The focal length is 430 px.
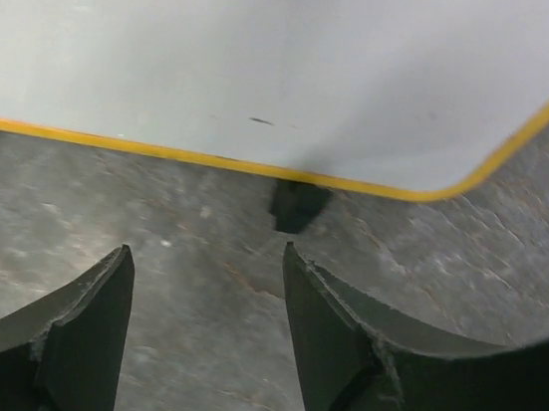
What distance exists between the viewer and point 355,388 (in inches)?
3.01

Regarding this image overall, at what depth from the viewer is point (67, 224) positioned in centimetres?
18.9

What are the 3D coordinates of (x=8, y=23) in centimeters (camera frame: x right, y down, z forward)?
(-8.3, -5.8, 12.4)

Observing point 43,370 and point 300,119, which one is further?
point 300,119

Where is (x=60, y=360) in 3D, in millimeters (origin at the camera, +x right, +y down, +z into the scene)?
(-40, 29, 75)

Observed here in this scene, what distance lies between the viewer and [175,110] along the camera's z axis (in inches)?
6.03

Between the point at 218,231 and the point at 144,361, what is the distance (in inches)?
3.06

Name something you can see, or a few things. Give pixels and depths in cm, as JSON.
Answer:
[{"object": "whiteboard", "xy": [191, 48], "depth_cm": 13.6}]

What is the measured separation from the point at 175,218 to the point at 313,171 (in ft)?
0.22

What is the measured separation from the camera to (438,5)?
0.430 ft

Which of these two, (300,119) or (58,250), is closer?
(300,119)

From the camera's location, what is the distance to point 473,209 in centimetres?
23.2

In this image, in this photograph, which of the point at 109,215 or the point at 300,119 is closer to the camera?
the point at 300,119

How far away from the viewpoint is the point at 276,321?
222mm

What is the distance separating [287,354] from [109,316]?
0.14m

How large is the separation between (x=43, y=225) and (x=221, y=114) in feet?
0.33

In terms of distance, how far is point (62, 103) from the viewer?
0.15 m

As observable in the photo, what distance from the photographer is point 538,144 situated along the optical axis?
232 mm
